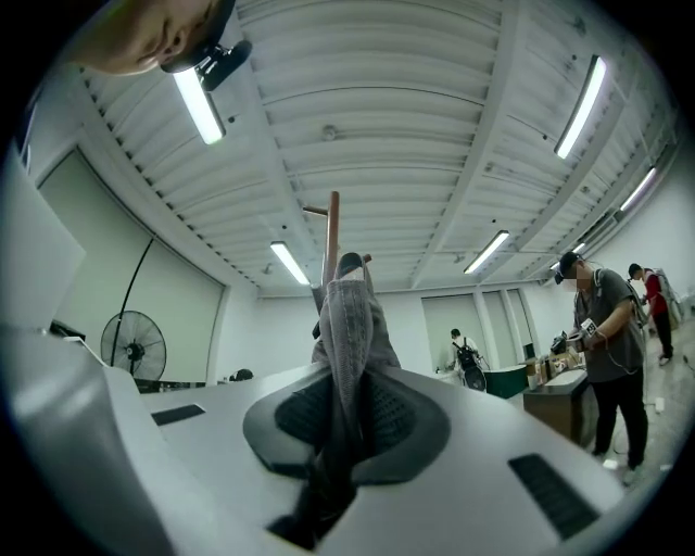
Quick one: depth of pixel (412, 340)?
Answer:
~4.11 m
In this picture, how far from the camera is pixel (442, 269)?
Answer:
~3.90 m
What's the distance to pixel (429, 212) from the camera position?
Answer:
~2.43 m
What depth would a depth sensor at the camera report for pixel (482, 252)?
Answer:
~2.68 m
How far away from the viewer does pixel (210, 255) sit?
Answer:
~3.02 m
Which is closer to the camera if you compare pixel (305, 281) and pixel (248, 203)?
Answer:
Pixel (248, 203)
How much is the distance from pixel (429, 212) to pixel (412, 340)?
Answer:
~3.24 m
